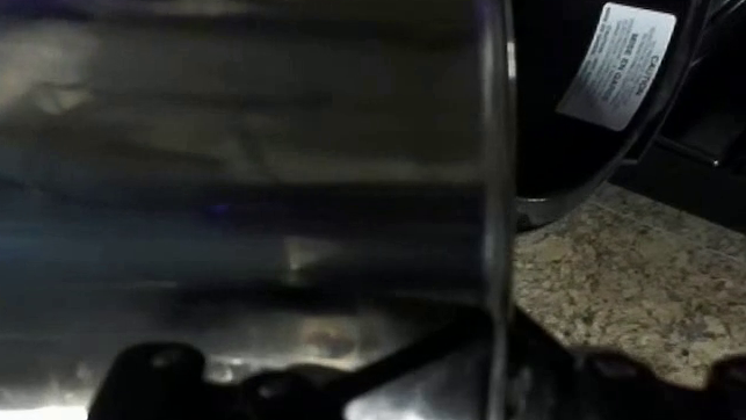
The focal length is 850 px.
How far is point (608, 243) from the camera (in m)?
0.778
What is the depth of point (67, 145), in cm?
14.5
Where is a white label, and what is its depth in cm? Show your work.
Position in the image: (618, 67)
Opposite edges: (591, 123), (644, 10)
Apparent span = √((644 - 591)² + (123 - 10)²) = 125 px
True span ≈ 6.9 cm
Distance = focal length × true span / apparent span = 850 × 6.9 / 125 = 46.9 cm
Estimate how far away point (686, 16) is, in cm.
46.7
